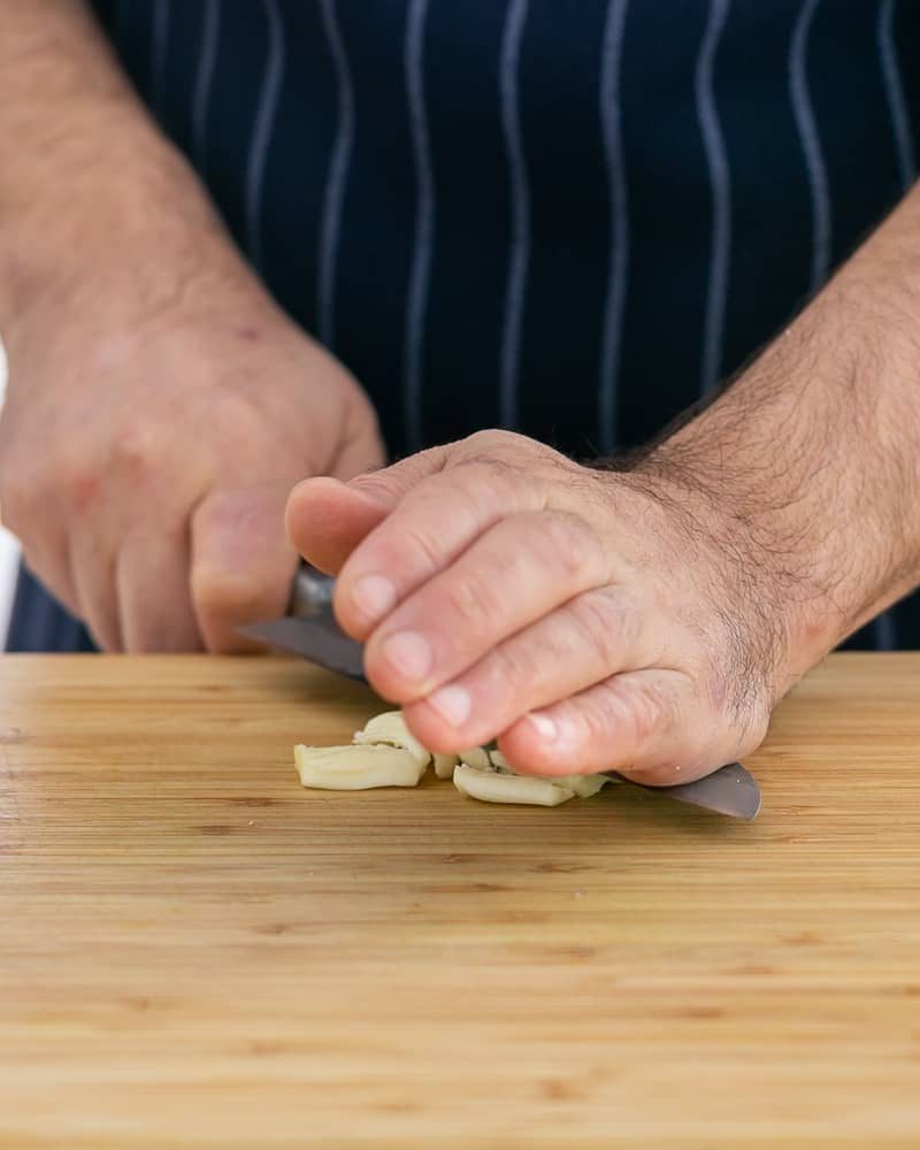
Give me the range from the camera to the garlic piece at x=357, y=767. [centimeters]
59 centimeters
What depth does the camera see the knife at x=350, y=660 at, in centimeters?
67 centimeters
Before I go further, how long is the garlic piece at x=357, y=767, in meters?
0.03 meters
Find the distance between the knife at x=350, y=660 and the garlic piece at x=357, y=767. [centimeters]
8 centimeters
